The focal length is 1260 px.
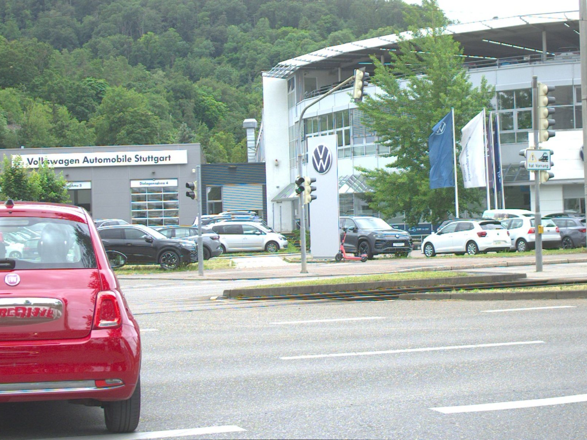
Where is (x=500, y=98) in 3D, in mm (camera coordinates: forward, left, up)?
(69852, -11480, 6676)

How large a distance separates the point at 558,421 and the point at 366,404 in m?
1.57

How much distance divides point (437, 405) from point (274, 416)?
51.6 inches

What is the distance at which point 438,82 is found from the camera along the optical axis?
67.7 m

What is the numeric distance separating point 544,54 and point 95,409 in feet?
229

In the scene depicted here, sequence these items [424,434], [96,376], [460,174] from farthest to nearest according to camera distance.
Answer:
[460,174]
[424,434]
[96,376]

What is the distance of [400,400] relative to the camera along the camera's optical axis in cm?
986

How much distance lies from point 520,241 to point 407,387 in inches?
1534

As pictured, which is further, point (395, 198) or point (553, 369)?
point (395, 198)

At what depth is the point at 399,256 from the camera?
4621 centimetres

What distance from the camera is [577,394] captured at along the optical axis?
9.95 meters

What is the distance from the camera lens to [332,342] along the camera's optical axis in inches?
537

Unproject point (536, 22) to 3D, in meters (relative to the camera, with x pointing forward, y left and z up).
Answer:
(73.08, -14.12, 11.39)

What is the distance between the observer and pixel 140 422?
756 cm

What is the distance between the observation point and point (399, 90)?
68557mm

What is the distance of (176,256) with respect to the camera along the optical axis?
42.3 m

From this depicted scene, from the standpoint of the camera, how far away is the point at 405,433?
8280mm

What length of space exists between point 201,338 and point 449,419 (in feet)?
18.3

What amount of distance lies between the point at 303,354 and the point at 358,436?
14.2 ft

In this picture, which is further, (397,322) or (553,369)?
(397,322)

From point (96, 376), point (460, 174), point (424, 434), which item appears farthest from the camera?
point (460, 174)

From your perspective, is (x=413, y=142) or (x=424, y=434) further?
(x=413, y=142)

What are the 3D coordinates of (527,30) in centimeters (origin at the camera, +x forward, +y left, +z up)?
(7714, -1434, 1151)
